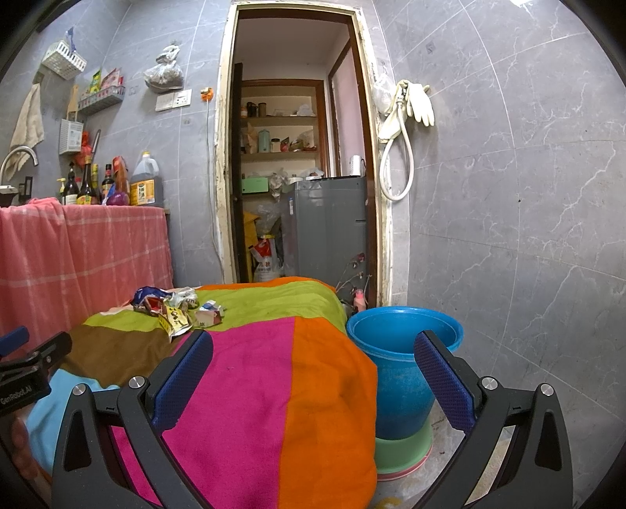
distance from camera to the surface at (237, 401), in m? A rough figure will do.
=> around 0.21 m
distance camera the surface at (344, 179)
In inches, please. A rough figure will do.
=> around 54 in
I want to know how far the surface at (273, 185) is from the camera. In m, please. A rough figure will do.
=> around 2.05 m
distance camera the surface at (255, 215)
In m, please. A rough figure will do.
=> around 1.89 m
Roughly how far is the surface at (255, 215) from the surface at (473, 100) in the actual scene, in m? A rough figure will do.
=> around 1.69 m
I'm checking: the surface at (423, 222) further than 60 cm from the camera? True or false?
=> true
